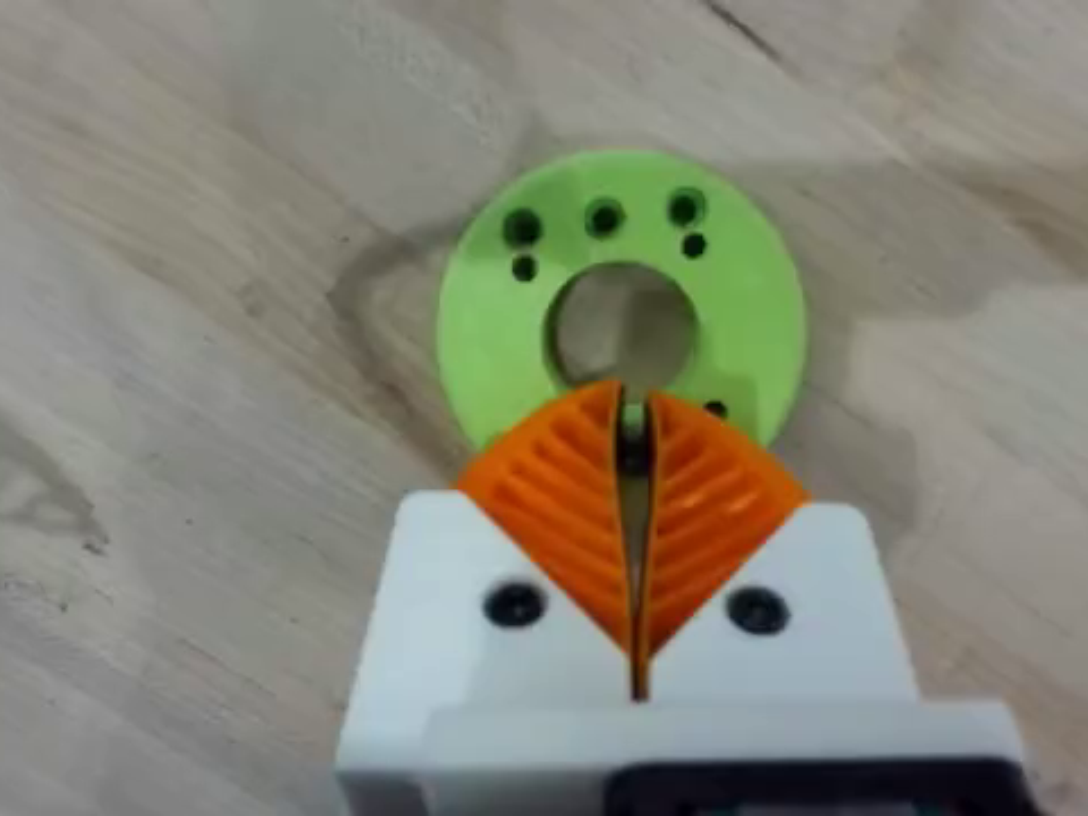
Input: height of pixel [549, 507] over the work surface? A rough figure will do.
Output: It's 8 centimetres up.
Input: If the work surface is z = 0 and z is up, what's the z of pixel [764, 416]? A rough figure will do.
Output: Its height is 2 centimetres.
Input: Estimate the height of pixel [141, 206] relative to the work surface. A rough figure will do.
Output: It's 0 centimetres up.
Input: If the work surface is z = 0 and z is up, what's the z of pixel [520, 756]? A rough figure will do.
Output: It's 13 centimetres up.
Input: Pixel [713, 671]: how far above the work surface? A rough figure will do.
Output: It's 12 centimetres up.
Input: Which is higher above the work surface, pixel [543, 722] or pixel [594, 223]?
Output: It's pixel [543, 722].
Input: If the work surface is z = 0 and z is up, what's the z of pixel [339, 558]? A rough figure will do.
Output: It's 0 centimetres up.
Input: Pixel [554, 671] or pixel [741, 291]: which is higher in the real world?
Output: It's pixel [554, 671].
